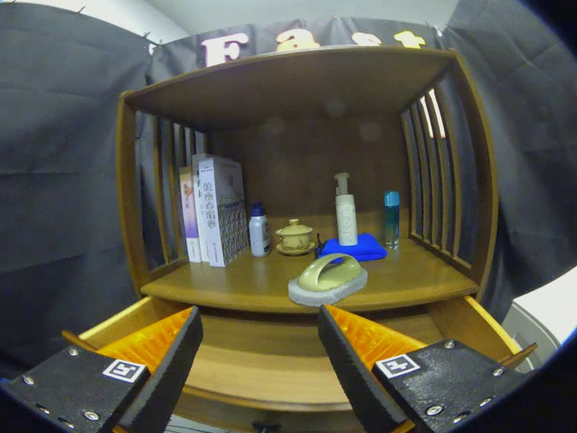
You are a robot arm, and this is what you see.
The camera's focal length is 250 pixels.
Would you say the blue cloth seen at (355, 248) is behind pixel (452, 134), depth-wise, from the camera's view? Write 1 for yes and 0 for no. 1
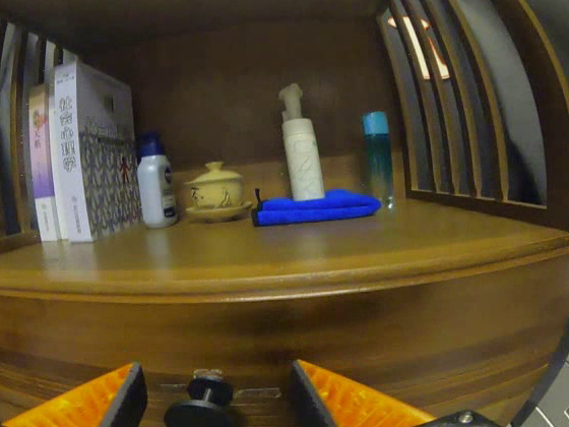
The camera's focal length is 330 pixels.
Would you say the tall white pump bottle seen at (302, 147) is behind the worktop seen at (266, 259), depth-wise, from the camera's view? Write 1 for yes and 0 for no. 1
